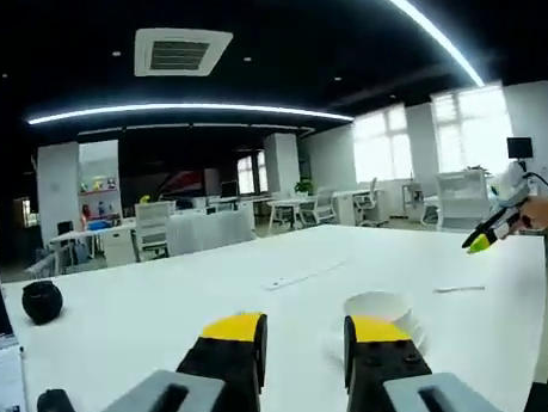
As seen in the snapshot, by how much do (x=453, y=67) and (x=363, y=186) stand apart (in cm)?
347.3

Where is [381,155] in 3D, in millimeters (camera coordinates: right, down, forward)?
(2369, -1114, 5164)

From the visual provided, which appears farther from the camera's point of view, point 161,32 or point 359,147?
point 359,147

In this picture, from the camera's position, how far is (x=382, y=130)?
5.032 m

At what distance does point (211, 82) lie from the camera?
10.486ft

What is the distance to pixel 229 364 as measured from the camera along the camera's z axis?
0.235 feet

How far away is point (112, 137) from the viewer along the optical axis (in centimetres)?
453.9

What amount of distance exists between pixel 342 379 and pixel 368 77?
4.103 m

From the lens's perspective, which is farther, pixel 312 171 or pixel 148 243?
pixel 312 171

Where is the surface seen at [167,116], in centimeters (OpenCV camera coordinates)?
(-209.8, -170.7, 438.1)

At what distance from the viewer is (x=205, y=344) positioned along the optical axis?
8.3 cm

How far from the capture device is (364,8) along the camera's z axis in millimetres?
1774

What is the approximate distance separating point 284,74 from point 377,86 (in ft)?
5.768

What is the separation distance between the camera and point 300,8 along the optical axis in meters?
1.812

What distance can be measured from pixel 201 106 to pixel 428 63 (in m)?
3.645

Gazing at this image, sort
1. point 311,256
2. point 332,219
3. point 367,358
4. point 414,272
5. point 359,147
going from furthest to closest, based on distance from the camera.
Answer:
1. point 359,147
2. point 332,219
3. point 311,256
4. point 414,272
5. point 367,358

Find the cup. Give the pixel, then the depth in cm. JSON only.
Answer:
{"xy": [381, 309], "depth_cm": 33.5}

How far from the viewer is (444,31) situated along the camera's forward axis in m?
1.922
